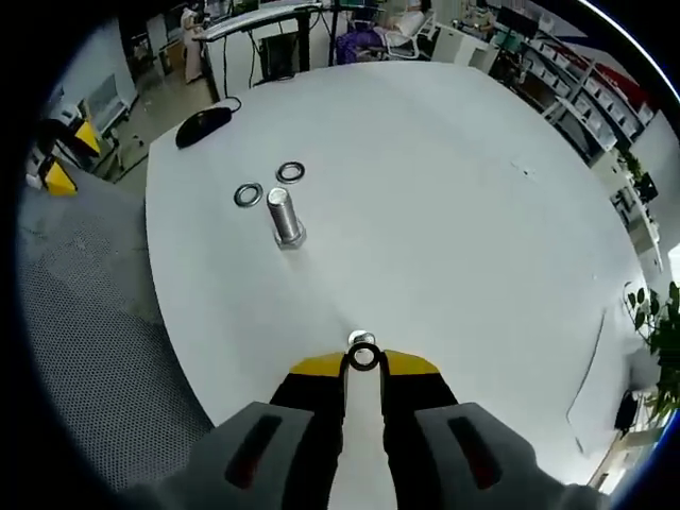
The camera sees the surface at (235, 196) at a depth of 23.5 cm.
The camera sees the surface at (425, 167) at a depth of 27.9 cm.
The camera sees the surface at (445, 146) at a depth of 30.8 cm.
The camera sees the surface at (423, 69) at a depth of 47.2 cm.
